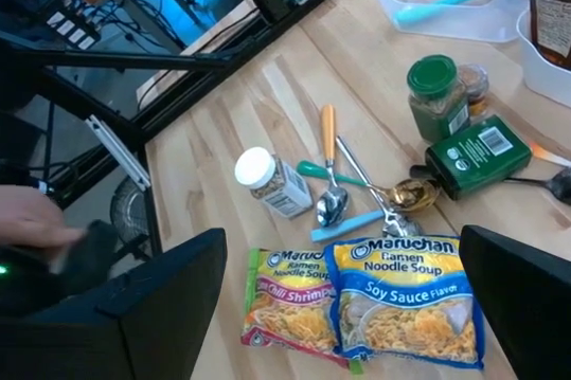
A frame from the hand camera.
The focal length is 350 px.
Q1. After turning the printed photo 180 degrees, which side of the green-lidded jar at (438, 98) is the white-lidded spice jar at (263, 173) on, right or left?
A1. Right.

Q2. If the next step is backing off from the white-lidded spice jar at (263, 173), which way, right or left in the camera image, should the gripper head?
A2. Right.

